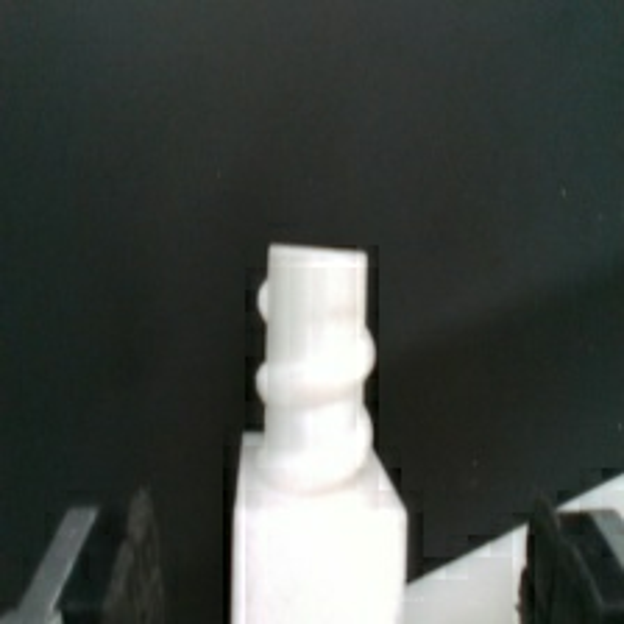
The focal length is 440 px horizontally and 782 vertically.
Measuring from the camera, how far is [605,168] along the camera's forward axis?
0.112 meters

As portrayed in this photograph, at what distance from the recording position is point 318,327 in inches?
3.27

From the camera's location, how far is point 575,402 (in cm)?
11.4

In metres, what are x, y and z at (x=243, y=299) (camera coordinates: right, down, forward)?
(-0.017, -0.001, 0.104)

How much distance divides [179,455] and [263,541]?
0.037 metres

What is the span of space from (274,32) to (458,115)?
0.045 metres

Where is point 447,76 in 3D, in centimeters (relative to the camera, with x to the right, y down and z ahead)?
(3.1, -3.1, 10.6)

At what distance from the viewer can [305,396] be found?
0.082 meters

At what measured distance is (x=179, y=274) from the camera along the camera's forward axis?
102 mm

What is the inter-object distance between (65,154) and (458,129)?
3.57 inches

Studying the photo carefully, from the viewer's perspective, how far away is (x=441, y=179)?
4.23 inches

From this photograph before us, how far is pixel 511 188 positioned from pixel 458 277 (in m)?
0.018

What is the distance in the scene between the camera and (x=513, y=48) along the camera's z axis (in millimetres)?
108

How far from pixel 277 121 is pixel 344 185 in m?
0.018

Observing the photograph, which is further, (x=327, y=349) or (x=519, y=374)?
(x=519, y=374)

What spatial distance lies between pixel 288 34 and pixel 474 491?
0.257 ft

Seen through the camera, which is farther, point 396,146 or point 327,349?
point 396,146

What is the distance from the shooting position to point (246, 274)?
103 mm

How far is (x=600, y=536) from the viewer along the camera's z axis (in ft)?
0.245

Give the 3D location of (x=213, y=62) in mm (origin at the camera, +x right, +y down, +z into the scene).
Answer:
(-23, -31, 100)
